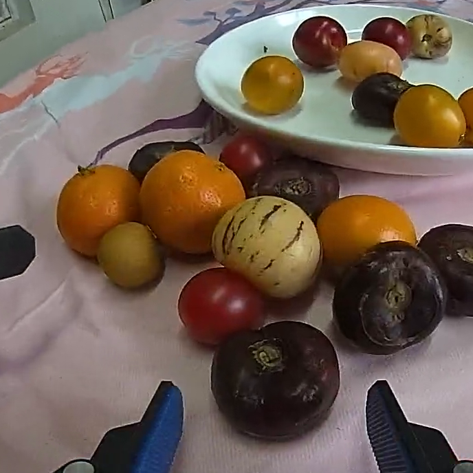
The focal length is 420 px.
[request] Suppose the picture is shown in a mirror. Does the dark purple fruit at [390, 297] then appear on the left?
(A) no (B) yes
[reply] B
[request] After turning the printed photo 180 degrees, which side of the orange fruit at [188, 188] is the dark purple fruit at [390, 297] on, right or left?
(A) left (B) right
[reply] A
